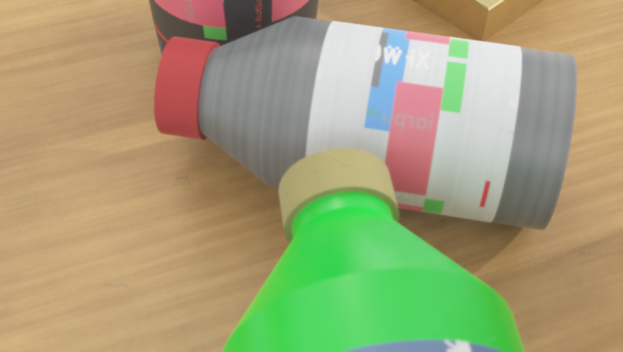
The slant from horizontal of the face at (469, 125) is 43°.
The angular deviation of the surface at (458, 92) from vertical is 67°.
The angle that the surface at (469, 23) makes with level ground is 90°.
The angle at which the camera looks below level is 49°.
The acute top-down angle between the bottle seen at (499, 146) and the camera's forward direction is 81°.
